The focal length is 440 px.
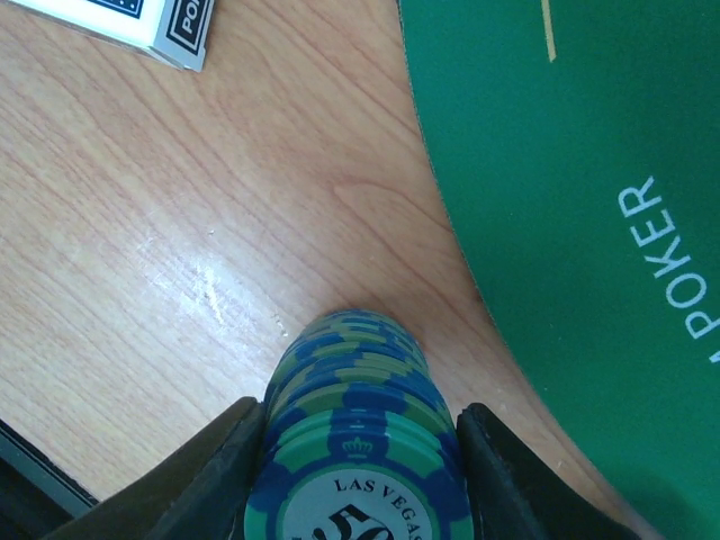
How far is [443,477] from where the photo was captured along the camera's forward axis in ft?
0.246

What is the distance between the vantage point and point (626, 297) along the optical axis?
11.9 centimetres

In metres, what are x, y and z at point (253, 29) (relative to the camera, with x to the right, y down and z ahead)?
(-0.028, -0.063, 0.115)

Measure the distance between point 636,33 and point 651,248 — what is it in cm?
5.5

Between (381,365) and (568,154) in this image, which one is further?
(568,154)

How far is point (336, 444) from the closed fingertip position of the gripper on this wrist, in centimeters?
2.2

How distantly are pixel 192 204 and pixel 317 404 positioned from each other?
7.2 cm

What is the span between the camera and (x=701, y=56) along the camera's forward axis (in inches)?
4.28

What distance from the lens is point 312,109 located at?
0.387 ft

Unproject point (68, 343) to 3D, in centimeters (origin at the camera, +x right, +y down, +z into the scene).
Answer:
(-8.9, 2.3, 13.2)

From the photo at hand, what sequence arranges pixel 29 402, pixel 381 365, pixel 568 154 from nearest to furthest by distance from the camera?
1. pixel 381 365
2. pixel 568 154
3. pixel 29 402

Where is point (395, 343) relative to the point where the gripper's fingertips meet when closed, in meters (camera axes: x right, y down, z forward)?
(0.007, -0.016, 0.010)

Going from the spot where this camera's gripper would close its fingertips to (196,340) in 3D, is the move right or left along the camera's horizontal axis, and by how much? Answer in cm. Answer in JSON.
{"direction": "left", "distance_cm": 5.0}

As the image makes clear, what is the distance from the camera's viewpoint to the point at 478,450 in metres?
0.077

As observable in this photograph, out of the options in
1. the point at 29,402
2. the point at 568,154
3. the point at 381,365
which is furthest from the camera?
the point at 29,402

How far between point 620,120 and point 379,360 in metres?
0.087

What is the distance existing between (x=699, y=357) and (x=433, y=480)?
9.4 cm

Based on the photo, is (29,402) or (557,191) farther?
(29,402)

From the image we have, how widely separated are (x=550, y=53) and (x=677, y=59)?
31 millimetres

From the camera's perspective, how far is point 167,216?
0.124m

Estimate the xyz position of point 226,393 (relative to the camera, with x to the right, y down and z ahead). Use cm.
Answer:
(-4.0, 3.7, 13.2)

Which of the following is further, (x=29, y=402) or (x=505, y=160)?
(x=29, y=402)

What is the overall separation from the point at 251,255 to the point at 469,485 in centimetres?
8.0

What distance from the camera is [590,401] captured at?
12.5 centimetres

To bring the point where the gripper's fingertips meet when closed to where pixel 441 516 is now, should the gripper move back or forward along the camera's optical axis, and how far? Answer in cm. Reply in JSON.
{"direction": "back", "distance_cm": 1.9}

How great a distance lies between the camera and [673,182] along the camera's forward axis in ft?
0.373

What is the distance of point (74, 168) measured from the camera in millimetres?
124
